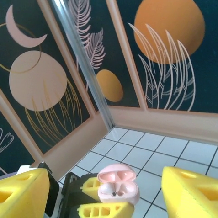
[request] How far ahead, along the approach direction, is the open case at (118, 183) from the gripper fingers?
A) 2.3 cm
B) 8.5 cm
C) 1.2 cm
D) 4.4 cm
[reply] B
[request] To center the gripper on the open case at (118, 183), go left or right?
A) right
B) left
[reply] A
